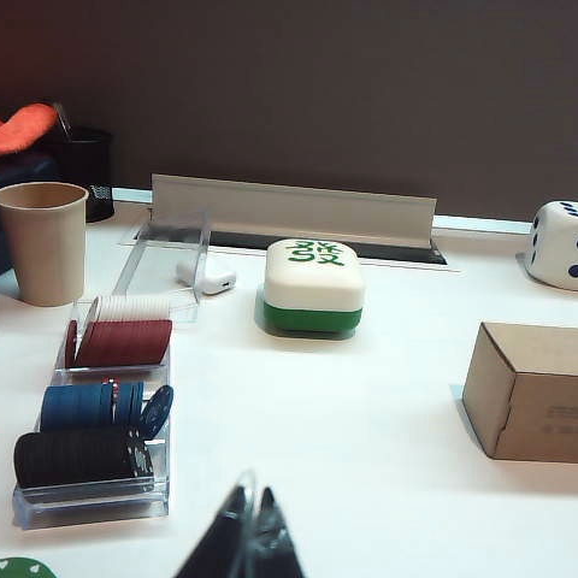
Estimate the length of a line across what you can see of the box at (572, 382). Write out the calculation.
Actual size ≈ 8.9 cm
Opposite edges: (569, 462), (575, 329)
Size in pixels = √((575 − 569)² + (462 − 329)²) = 133 px
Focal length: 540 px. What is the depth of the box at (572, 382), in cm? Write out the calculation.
Depth = focal length × actual size / size in pixels = 540 × 8.9 / 133 = 36.1 cm
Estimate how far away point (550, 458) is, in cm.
36.0
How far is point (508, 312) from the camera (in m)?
0.557
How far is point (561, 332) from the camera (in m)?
0.382
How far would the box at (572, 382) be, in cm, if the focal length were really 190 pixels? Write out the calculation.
Depth = focal length × actual size / size in pixels = 190 × 8.9 / 133 = 12.7 cm
